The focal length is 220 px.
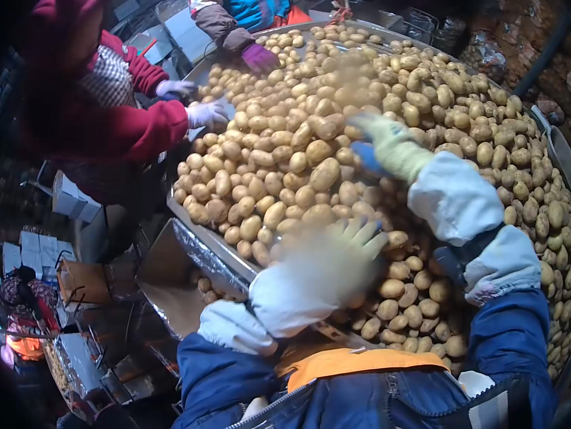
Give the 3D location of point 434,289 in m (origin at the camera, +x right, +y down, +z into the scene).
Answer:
(0.311, 0.161, 0.366)

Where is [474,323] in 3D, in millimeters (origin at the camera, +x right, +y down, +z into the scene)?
(217, 132, 160)

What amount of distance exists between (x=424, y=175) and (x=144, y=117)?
2.003 ft

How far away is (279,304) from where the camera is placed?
0.30m

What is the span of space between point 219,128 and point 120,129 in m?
0.34

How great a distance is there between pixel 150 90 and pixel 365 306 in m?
1.00

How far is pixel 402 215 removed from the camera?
17.34 inches

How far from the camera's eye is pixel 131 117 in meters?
0.41

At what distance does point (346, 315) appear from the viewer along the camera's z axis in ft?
1.39

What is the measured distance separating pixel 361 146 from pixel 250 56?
0.56 meters

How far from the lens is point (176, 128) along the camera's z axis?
0.52 meters

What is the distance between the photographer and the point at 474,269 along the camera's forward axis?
0.645 ft

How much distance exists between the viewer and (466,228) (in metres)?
0.21

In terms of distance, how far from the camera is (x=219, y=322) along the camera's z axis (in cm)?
29.7

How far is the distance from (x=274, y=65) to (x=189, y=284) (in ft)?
2.82

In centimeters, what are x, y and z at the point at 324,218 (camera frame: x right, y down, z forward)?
(8.6, 0.9, 47.4)

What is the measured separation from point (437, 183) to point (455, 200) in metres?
0.03

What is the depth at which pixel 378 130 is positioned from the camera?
30.3 centimetres
